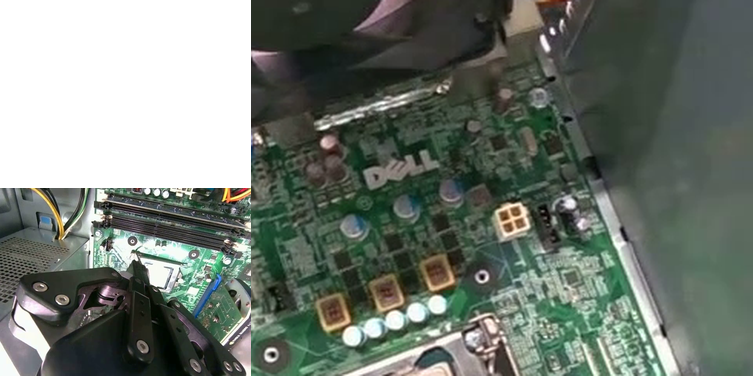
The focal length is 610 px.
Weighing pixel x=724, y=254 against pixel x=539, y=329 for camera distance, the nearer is pixel x=724, y=254.
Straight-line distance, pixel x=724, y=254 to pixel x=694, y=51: 2.2 inches.
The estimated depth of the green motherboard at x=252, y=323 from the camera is 7.9 inches.
